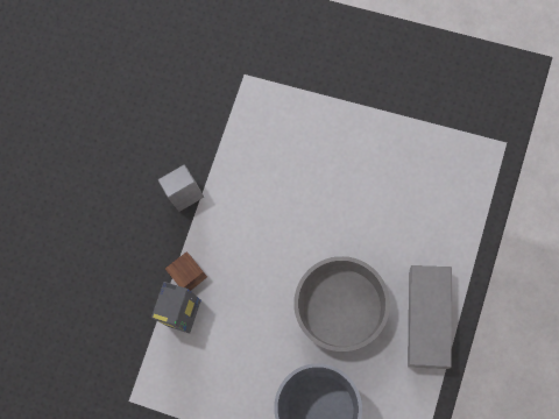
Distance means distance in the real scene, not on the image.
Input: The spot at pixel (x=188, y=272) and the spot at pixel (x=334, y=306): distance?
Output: 15.3cm
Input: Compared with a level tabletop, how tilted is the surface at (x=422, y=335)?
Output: 0 degrees
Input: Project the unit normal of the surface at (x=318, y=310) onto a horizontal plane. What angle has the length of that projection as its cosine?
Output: 90 degrees
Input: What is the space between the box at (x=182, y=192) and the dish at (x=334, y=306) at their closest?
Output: 14.2cm
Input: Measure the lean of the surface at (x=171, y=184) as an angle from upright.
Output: 90 degrees
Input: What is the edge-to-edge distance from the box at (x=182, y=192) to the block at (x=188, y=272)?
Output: 5.2cm
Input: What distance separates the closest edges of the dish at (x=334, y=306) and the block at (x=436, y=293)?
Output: 2.0cm
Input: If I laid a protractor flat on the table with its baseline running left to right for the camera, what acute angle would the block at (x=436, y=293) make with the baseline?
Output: 87 degrees
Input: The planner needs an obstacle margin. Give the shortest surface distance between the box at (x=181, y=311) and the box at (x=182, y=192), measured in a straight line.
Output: 8.8cm
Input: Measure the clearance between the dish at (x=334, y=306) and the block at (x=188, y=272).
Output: 9.6cm
